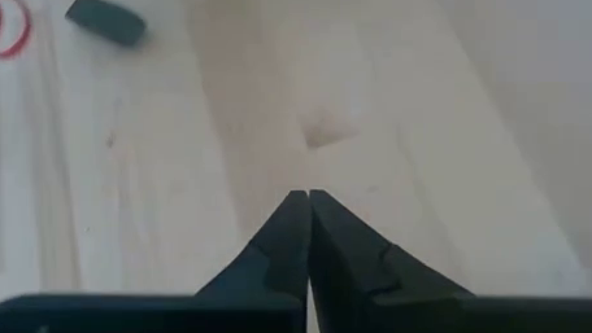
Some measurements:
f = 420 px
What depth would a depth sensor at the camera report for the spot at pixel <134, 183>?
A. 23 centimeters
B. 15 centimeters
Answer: A
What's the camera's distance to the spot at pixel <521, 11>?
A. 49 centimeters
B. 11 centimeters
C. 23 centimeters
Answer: C
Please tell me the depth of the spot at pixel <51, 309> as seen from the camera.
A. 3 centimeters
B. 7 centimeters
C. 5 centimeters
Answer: A
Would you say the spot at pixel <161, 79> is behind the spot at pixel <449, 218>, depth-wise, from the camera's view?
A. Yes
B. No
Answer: A
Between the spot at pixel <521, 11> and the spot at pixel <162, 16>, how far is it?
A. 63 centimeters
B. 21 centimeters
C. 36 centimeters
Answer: B
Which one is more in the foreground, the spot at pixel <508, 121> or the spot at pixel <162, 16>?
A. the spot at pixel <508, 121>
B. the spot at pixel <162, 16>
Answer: A
